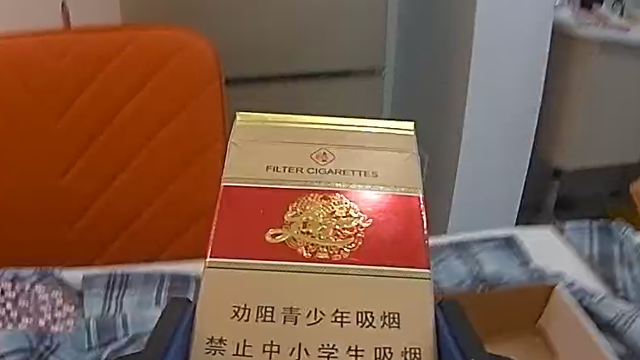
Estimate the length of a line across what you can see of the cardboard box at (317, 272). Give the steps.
True span ≈ 5.3 cm
Edge pixels: (205, 265), (429, 279)
Span in pixels = √((429 - 205)² + (279 - 265)²) = 224 px
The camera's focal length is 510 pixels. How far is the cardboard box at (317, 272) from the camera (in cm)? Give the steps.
Distance from the camera = focal length · true span / span in pixels = 510 · 5.3 / 224 = 12.1 cm
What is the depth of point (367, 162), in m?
0.142
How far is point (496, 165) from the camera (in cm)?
129.6
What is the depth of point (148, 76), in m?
0.458
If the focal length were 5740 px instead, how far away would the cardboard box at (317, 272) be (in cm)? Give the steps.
Distance from the camera = focal length · true span / span in pixels = 5740 · 5.3 / 224 = 135.8 cm
